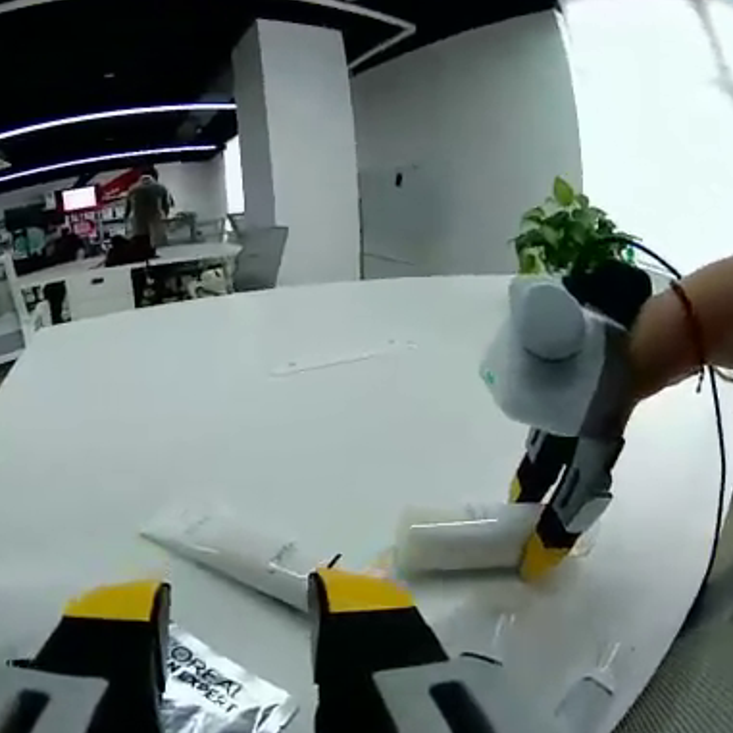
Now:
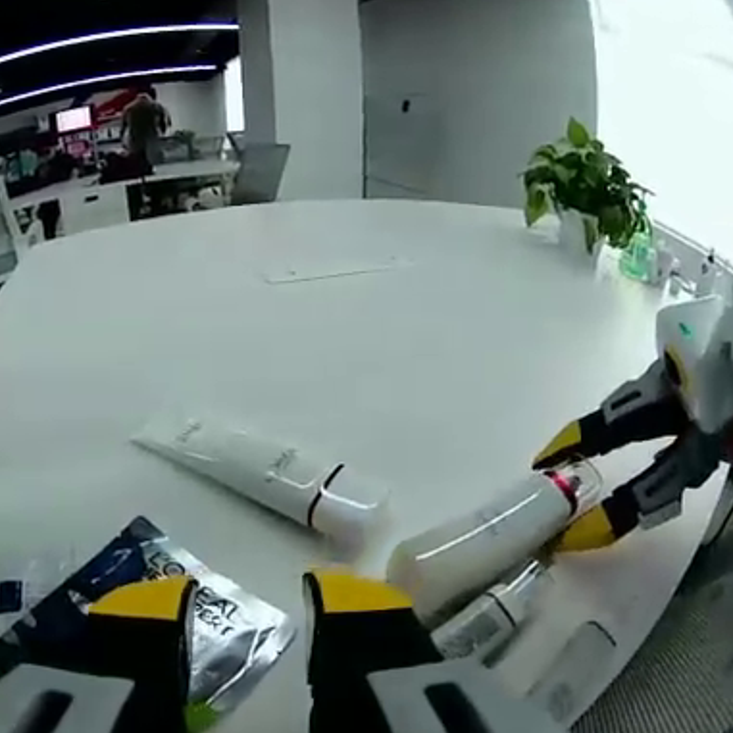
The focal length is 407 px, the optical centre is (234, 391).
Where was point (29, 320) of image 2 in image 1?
[38, 407]
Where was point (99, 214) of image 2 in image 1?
[104, 297]
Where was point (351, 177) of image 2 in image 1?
[348, 256]
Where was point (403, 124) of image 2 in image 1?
[397, 198]
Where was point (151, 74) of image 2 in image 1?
[153, 153]
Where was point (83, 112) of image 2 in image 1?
[88, 192]
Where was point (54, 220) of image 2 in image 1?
[61, 301]
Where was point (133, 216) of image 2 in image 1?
[138, 300]
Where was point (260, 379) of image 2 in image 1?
[263, 473]
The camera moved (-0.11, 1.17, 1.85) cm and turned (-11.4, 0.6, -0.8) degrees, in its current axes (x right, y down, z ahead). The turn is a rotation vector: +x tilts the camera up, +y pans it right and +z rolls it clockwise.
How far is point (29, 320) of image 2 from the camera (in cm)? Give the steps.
Match in image 1: (38, 407)
Lens distortion: too large to triangulate
Depth by eye ≈ 52.0 cm
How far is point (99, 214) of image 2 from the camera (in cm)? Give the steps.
Match in image 1: (104, 297)
Lens distortion: too large to triangulate
Depth by eye ≈ 212.1 cm
